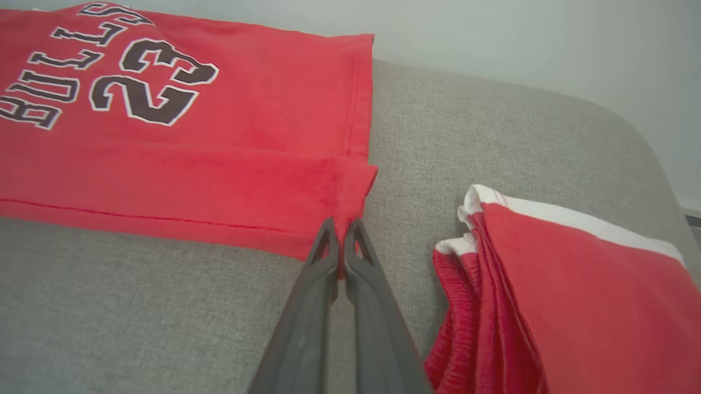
the spot at column 487, row 113 → the spot at column 202, row 91 length (centimeters):
24.8
spatial distance the spot at column 502, row 364 to the spot at column 174, row 108 (centimeters):
26.5
the spot at column 174, row 108 depth from viewpoint (centimeters):
20.5
d(the spot at column 65, row 107, the spot at column 402, row 131) (centimeters):
25.9
